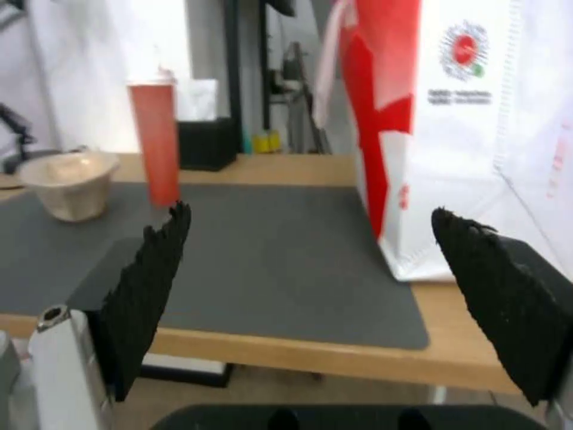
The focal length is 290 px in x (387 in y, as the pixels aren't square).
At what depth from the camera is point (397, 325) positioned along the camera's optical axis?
30.5 centimetres

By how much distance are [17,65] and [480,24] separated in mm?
1261

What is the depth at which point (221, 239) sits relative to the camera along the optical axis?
1.485 ft

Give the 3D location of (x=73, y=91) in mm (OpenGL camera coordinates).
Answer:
(-729, 313, -982)

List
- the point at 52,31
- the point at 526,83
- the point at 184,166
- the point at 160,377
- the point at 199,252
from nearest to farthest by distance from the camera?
the point at 526,83, the point at 199,252, the point at 184,166, the point at 52,31, the point at 160,377

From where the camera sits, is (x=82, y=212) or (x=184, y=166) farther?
(x=184, y=166)

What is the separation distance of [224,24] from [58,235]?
719 millimetres

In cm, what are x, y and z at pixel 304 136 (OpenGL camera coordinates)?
(18.7, 62.1, -309.6)

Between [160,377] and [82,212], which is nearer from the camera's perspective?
[82,212]

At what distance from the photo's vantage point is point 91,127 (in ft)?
3.294

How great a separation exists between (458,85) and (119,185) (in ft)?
2.251

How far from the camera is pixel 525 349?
82 mm

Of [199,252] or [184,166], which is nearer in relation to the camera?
[199,252]

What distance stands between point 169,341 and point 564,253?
43.6 centimetres

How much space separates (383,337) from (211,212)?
344 millimetres

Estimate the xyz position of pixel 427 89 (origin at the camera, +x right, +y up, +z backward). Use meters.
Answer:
(0.149, 0.099, -0.305)

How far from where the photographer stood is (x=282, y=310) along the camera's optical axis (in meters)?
0.328

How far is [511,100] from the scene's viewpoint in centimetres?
29.0

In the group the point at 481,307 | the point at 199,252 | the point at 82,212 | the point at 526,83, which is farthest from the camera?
the point at 82,212

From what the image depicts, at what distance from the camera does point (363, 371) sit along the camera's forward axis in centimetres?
28.7

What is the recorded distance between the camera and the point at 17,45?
0.916 metres

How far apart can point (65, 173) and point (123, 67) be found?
454 millimetres

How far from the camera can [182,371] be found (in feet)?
3.949
